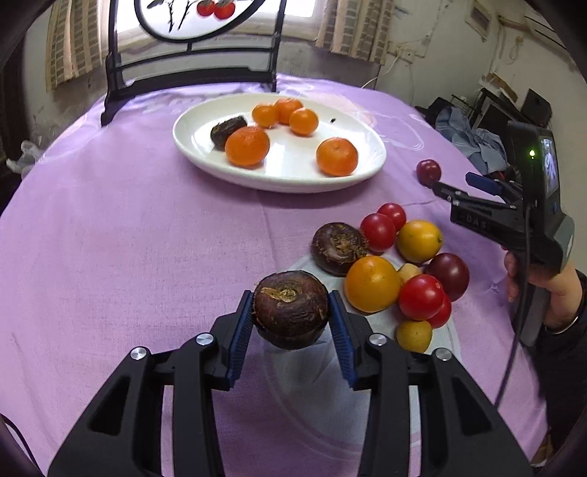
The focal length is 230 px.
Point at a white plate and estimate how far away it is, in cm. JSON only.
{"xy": [288, 169], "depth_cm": 22.3}
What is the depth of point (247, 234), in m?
0.172
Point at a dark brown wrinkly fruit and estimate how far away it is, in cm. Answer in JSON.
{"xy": [290, 302], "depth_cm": 10.2}
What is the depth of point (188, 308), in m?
0.129
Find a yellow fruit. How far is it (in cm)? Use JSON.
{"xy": [418, 240], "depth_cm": 16.1}
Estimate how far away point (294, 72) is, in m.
0.862
